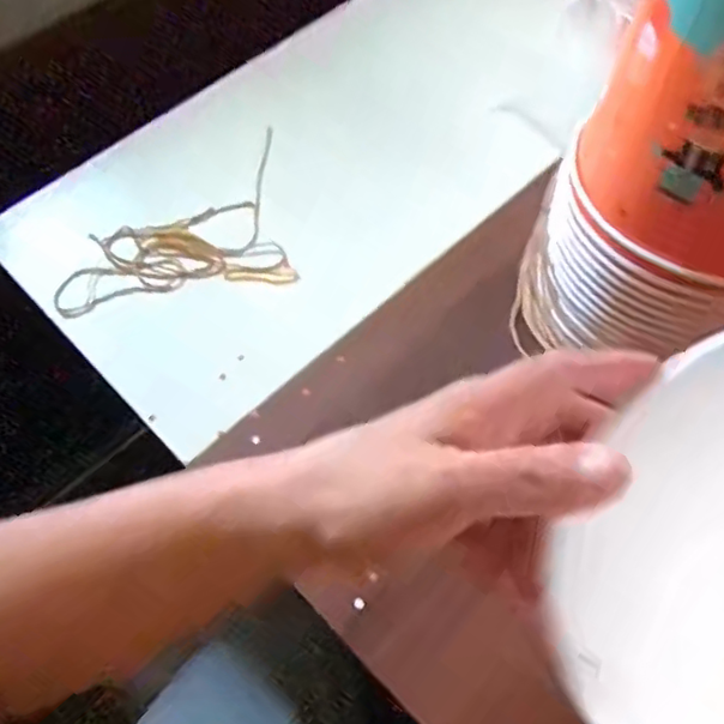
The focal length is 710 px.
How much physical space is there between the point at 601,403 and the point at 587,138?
0.651 feet

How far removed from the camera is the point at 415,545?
0.746 feet

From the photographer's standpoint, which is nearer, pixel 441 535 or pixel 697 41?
pixel 441 535

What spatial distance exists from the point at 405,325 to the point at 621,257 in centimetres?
15.8

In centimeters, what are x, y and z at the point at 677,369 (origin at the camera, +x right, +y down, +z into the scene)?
(12.0, 0.3, 26.9)

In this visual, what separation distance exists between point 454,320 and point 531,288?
61 millimetres

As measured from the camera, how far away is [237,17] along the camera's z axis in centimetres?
75.8

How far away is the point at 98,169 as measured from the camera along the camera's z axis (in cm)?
59.9

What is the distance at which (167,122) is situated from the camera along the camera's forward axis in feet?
2.06

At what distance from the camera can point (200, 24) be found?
27.25 inches

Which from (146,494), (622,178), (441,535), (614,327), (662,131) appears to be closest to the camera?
(441,535)

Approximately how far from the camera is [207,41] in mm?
711

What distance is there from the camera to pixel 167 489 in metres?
0.28

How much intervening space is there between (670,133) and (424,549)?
240mm

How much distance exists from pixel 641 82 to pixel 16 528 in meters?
0.35

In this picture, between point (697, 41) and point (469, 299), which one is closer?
point (697, 41)

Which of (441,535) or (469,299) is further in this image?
(469,299)

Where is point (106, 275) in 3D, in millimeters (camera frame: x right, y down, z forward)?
(-187, -64, 519)

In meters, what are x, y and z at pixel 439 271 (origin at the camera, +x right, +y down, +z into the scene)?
(0.056, -0.066, 0.515)

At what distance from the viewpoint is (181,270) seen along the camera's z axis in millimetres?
525

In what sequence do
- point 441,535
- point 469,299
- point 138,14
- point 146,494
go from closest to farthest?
point 441,535 → point 146,494 → point 469,299 → point 138,14

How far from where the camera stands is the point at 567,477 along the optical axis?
0.21 metres

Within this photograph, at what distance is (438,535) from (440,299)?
0.31 m
